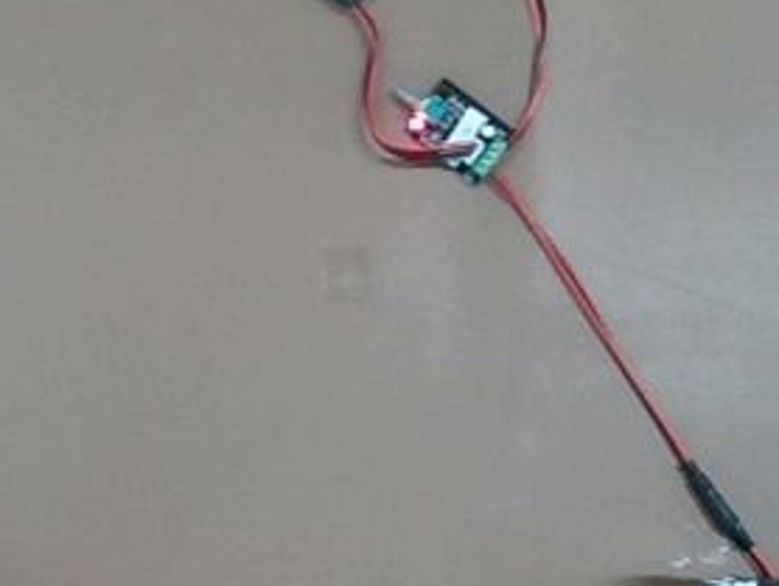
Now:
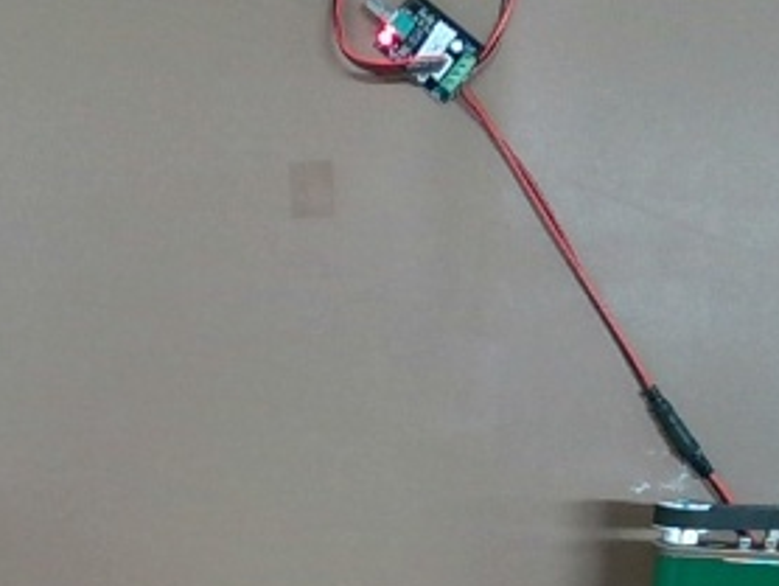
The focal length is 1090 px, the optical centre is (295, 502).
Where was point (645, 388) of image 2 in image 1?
[683, 463]
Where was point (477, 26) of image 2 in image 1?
[507, 112]
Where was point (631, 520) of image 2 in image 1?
out of view
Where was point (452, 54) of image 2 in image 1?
[483, 139]
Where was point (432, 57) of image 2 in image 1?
[463, 142]
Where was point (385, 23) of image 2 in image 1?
[415, 110]
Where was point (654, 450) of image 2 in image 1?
[693, 524]
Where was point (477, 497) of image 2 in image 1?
[518, 576]
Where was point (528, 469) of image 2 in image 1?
[568, 547]
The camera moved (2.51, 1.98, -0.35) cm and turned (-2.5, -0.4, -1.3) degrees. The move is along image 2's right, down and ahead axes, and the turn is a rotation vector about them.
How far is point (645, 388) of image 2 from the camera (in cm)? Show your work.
In image 1: (683, 463)
Lens distortion: small
With the camera's turn undone = (683, 463) rotated by (2.5, 0.4, 1.3) degrees = (694, 424)
Shift in x = 694 − 645 = 49 px
Pixels from centre = 694 − 295 = 399 px
Depth = (focal length × move right − pixels from centre × move ahead) / shift = (1090 × 2.51 − 399 × (-0.35)) / 49 = (2735.9 − (-139.65)) / 49 = 2875.55 / 49 = 58.7 cm
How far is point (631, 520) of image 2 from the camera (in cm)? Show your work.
In image 1: out of view, so can't triangulate
Depth ≈ 61.3 cm
